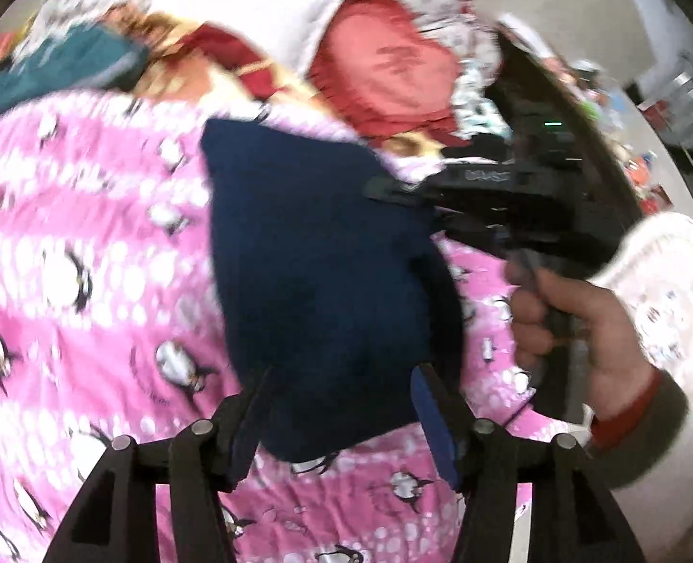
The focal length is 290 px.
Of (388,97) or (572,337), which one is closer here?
(572,337)

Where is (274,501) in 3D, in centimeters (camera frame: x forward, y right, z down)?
(19.5, -6.2, 18.9)

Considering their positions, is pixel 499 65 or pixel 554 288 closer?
pixel 554 288

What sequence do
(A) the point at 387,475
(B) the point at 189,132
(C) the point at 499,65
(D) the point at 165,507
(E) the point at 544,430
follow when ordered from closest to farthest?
1. (D) the point at 165,507
2. (A) the point at 387,475
3. (B) the point at 189,132
4. (E) the point at 544,430
5. (C) the point at 499,65

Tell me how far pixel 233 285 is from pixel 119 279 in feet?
0.294

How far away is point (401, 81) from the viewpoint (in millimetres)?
533

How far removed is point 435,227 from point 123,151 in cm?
35.1

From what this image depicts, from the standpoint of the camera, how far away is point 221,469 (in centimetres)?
6.1

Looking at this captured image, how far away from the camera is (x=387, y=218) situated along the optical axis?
9.90 inches

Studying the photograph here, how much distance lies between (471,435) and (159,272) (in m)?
0.209

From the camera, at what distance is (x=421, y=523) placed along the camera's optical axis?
23.2 centimetres

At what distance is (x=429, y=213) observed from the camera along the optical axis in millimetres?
236

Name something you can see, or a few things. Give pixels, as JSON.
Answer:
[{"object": "garment", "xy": [317, 277]}, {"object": "pink penguin blanket", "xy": [84, 267]}]

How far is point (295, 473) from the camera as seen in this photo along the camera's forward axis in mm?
214

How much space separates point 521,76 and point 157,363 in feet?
4.078

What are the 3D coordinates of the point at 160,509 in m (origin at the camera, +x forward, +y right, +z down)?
(0.137, -0.143, 0.173)

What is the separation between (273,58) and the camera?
39.7 centimetres

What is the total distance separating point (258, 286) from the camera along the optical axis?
21.2 cm
